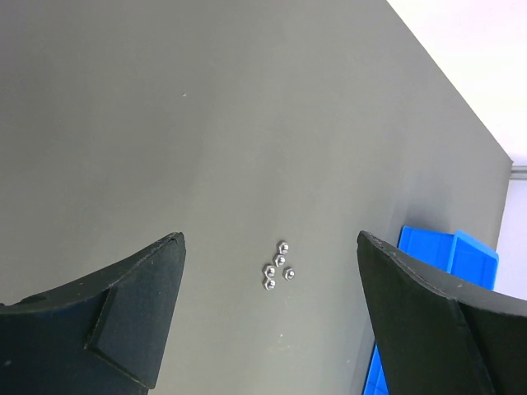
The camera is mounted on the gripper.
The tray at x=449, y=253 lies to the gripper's right.
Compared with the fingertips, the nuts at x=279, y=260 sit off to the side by 1.2 cm to the right.
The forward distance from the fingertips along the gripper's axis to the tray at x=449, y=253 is 15.1 cm.
